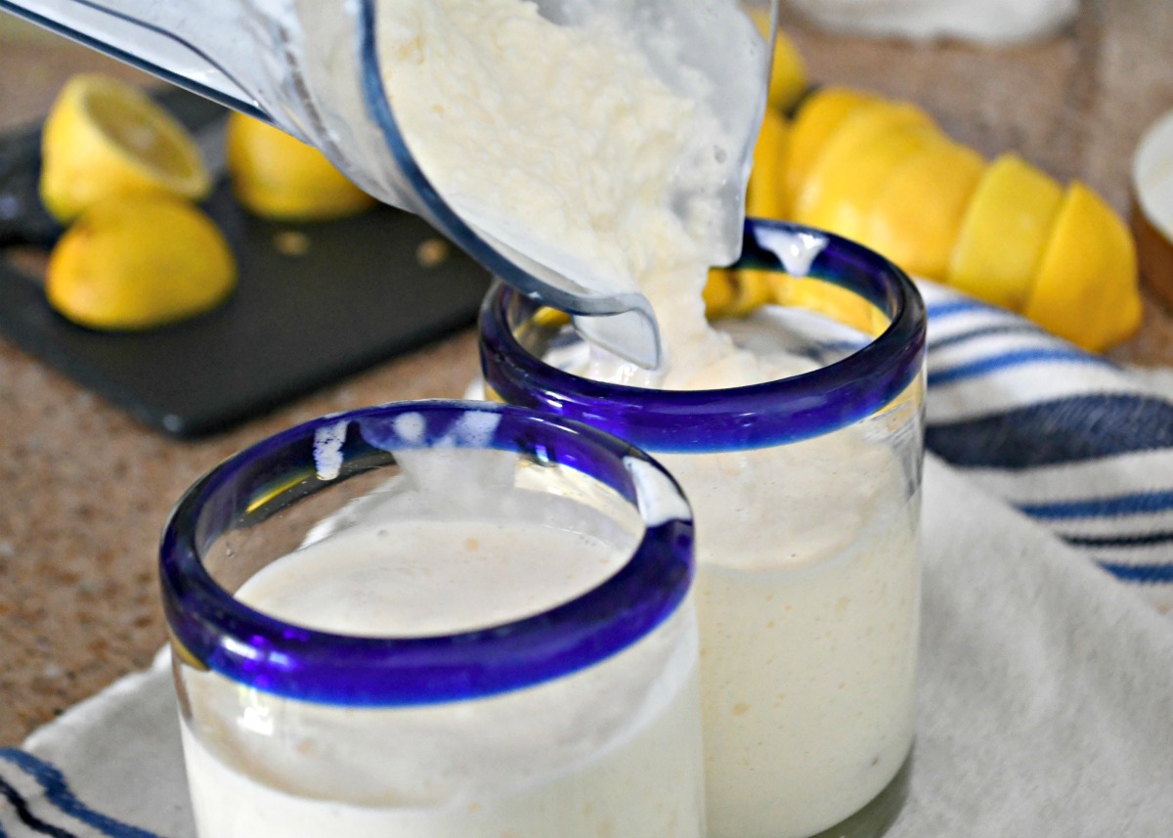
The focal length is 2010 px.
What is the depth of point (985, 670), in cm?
48.5
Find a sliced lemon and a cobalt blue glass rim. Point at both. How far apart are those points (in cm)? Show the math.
Sliced lemon: pixel (139, 265), depth ~ 67.8 cm
Cobalt blue glass rim: pixel (412, 658), depth ~ 33.7 cm
Difference in the image plane ~ 15.3 cm
Depth difference = 67.8 - 33.7 = 34.1 cm
Total distance = sqrt(difference in the image plane**2 + depth difference**2) = sqrt(15.3**2 + 34.1**2) = 37.4 cm
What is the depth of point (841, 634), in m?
0.41
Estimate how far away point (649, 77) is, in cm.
43.7
